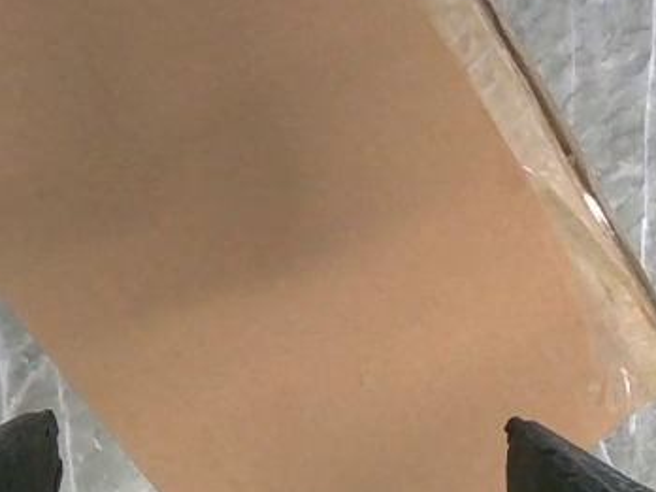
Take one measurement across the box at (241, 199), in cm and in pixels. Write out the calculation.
True size ≈ 18.2 cm
Opposite edges: (49, 355), (486, 2)
Size in pixels = √((486 − 49)² + (355 − 2)²) = 562 px
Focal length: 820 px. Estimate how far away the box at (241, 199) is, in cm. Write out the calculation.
Distance from the camera = focal length × true size ÷ size in pixels = 820 × 18.2 ÷ 562 = 26.6 cm
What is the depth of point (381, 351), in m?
0.275
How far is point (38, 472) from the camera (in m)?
0.139
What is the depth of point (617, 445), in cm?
38.1
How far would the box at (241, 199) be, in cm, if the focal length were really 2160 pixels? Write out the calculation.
Distance from the camera = focal length × true size ÷ size in pixels = 2160 × 18.2 ÷ 562 = 70.0 cm
